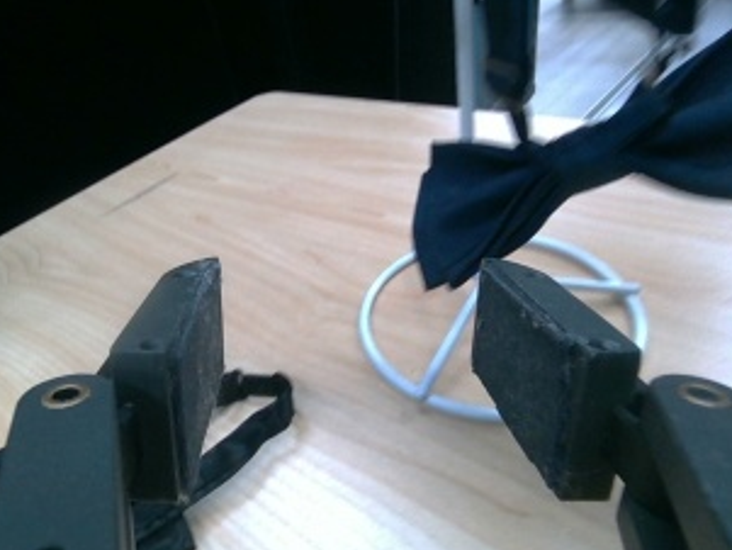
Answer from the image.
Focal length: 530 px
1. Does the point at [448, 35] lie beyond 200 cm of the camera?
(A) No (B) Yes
A
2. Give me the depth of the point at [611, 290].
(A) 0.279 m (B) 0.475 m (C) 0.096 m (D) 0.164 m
A
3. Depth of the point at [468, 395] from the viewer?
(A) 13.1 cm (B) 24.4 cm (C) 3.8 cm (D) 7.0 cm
B
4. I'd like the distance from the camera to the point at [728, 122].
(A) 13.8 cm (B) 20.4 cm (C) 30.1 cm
A
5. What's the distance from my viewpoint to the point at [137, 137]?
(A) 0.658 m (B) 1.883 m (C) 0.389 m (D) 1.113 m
D
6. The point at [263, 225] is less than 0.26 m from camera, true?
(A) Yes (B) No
B
